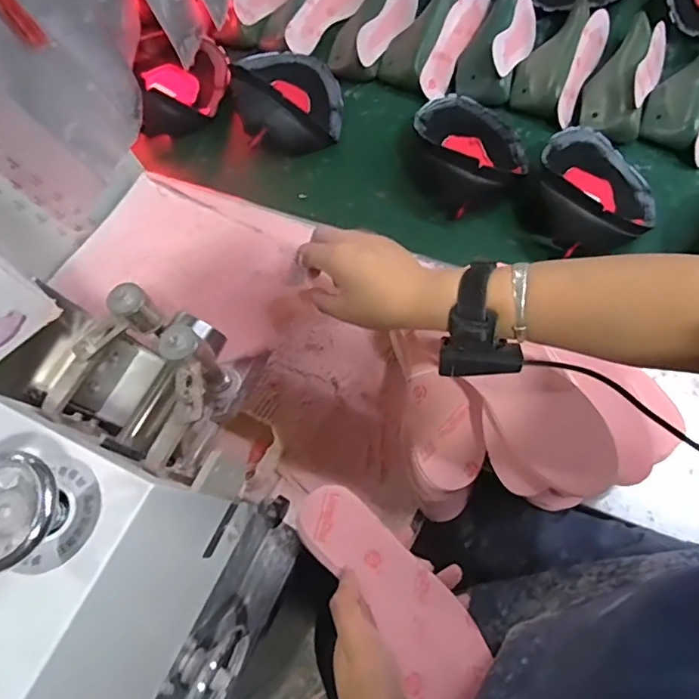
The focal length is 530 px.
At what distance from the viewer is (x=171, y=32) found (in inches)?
30.08

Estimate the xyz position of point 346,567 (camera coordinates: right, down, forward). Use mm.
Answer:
(1, 175, 439)

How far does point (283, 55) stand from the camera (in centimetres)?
86.3

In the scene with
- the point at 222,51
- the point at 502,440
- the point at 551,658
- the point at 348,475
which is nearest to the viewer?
the point at 551,658

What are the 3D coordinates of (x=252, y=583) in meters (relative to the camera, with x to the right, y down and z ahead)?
(-0.106, 0.263, 0.631)

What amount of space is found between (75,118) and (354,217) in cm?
36.8

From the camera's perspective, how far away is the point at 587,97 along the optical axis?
2.542 feet

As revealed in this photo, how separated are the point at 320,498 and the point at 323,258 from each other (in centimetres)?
20.8

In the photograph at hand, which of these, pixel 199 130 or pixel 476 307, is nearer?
pixel 476 307

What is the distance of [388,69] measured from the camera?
83.1 centimetres

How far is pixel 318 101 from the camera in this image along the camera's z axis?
0.84 m

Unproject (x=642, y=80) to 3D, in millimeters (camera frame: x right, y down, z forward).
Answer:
(438, -401, 726)

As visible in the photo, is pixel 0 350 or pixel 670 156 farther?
pixel 670 156

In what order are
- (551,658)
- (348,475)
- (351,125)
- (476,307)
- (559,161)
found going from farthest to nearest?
1. (351,125)
2. (559,161)
3. (348,475)
4. (476,307)
5. (551,658)

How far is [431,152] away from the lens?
27.22 inches

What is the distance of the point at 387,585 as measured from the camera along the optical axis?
0.44 meters

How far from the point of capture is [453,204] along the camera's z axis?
722 millimetres

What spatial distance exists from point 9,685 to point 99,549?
0.268 ft

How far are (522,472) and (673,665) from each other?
249 millimetres

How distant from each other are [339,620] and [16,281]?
13.23 inches

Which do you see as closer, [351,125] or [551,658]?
[551,658]

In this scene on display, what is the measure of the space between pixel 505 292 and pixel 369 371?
0.959 feet

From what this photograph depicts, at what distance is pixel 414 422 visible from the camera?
0.53 m
